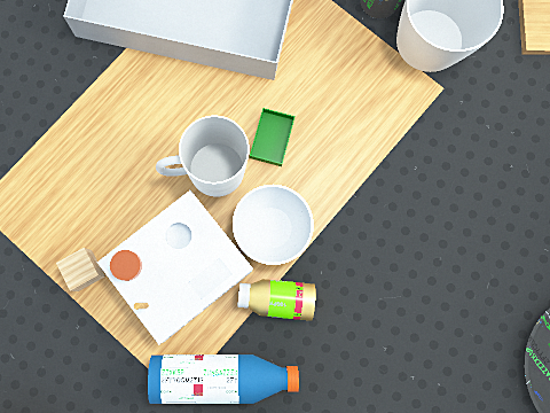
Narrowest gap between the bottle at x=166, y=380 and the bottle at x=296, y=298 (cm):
4.8 cm
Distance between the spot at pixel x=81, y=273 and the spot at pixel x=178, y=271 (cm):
12.2 cm
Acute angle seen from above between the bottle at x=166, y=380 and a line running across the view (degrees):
1°
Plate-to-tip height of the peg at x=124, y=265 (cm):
1.6 cm
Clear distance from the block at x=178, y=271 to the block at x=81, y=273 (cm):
0.9 cm
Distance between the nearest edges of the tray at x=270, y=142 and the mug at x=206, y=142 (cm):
0.9 cm
